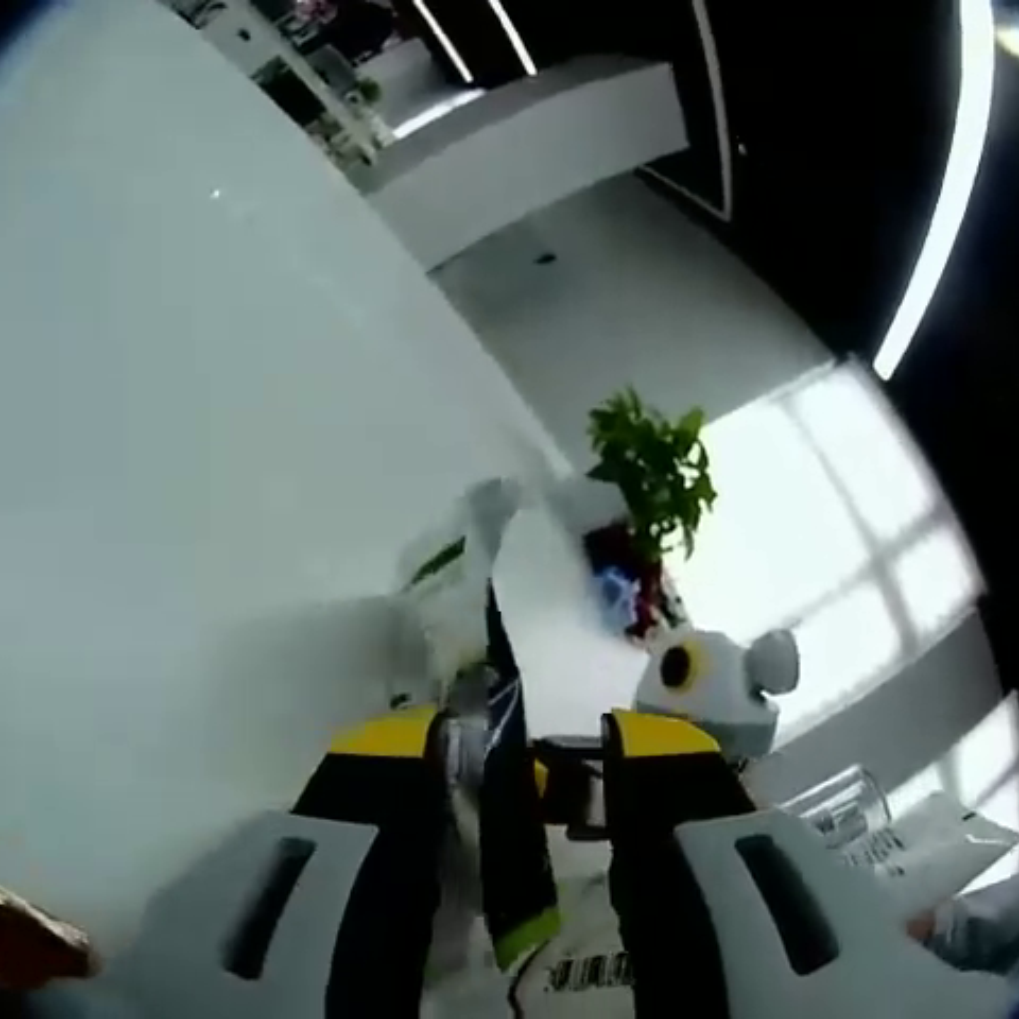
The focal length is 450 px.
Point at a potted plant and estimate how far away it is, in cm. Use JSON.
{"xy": [652, 457], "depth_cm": 90.2}
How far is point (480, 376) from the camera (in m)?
0.835
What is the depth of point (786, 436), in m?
2.124
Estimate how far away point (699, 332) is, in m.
2.373
